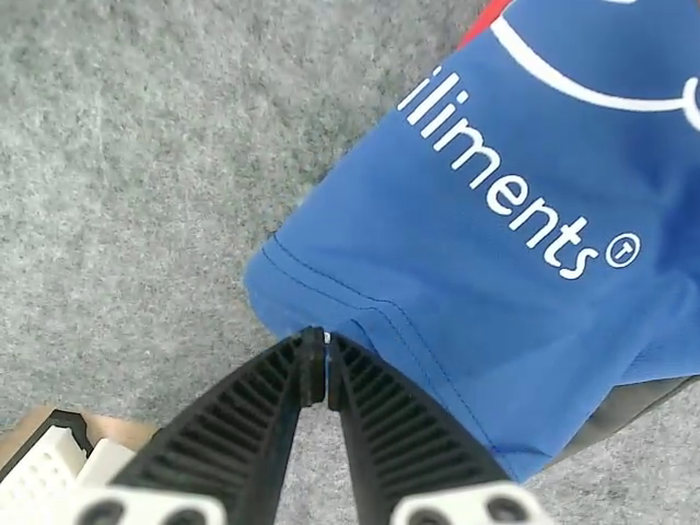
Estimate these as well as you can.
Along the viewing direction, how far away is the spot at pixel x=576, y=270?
0.170 m.
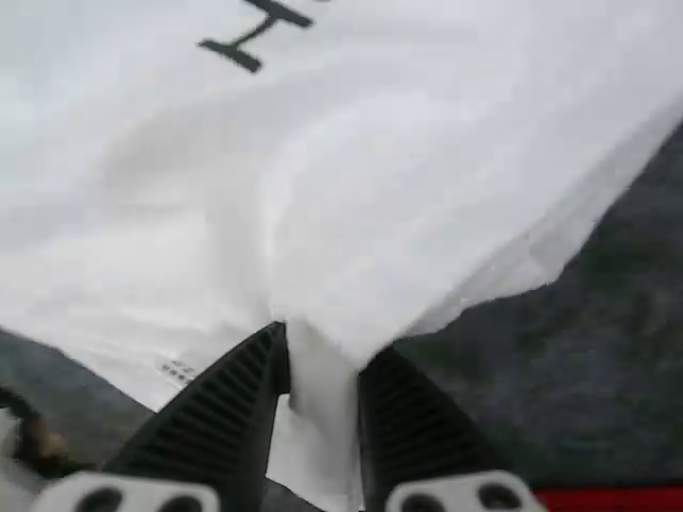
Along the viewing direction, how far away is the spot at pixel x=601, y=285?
0.140 m.
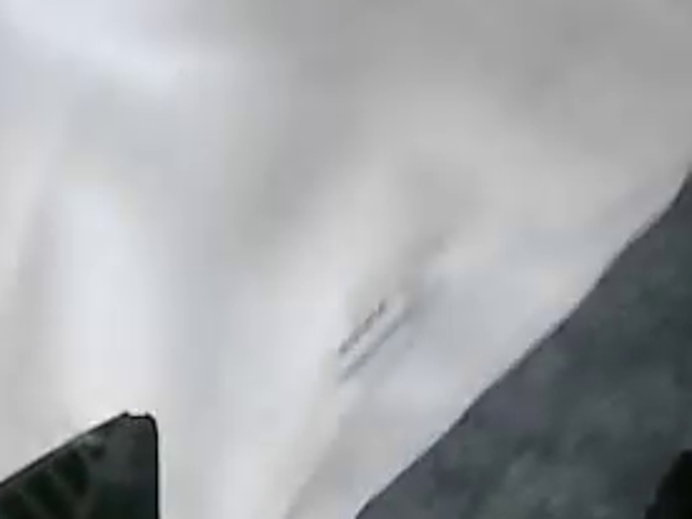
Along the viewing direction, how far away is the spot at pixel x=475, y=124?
0.158 m.
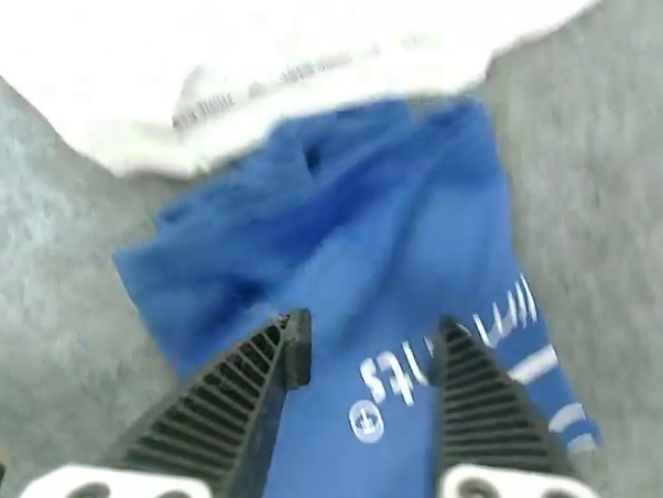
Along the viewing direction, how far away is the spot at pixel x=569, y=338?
0.218 m.
